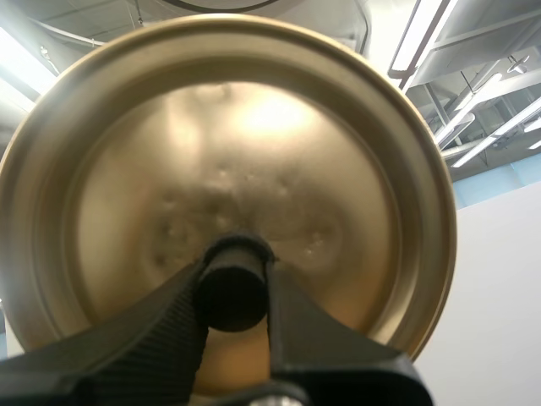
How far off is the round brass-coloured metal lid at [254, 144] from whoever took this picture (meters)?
0.136 metres or so.

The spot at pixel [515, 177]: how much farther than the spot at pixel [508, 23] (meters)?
It's 2.467 metres farther away.

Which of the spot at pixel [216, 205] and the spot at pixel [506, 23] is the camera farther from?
The spot at pixel [506, 23] is further.

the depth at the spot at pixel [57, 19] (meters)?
I'd estimate 1.713 metres.

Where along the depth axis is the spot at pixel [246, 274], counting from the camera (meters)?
It's roughly 0.107 metres from the lens.

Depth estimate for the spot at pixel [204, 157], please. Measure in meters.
Depth: 0.135 metres.

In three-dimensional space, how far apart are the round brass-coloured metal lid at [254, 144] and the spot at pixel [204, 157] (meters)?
Somewhere around 0.021 metres.

